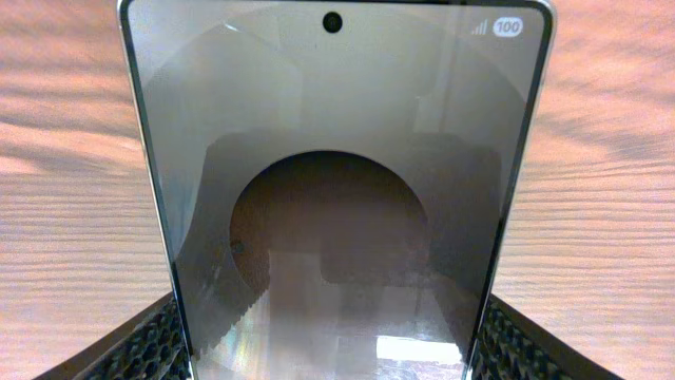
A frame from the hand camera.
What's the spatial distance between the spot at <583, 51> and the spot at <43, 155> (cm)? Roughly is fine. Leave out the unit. 20
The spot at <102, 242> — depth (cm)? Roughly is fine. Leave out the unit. 14
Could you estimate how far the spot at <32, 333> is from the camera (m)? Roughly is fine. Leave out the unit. 0.15
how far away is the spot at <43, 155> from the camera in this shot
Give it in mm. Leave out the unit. 127
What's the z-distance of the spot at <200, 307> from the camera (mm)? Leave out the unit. 83
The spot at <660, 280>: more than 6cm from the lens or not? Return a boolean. True
